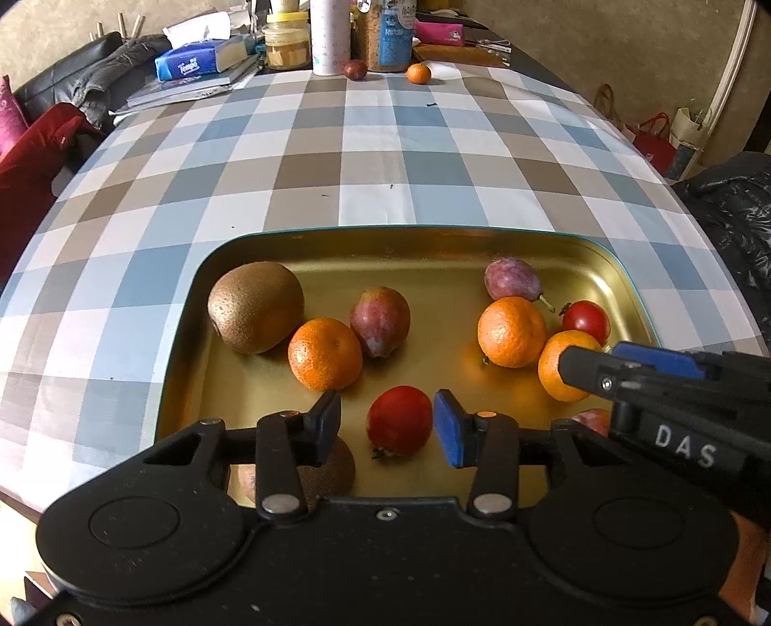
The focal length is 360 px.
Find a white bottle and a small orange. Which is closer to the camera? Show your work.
White bottle: pixel (330, 16), depth ≈ 40.6 cm
Small orange: pixel (325, 350), depth ≈ 18.2 cm
Comparison: 18.2 < 40.6
Closer to the camera: small orange
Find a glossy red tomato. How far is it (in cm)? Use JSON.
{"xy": [584, 316], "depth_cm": 20.7}
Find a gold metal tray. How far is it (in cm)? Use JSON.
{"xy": [434, 266], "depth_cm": 25.5}
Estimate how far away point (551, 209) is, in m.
0.312
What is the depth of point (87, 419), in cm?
17.6
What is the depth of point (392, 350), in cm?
22.0
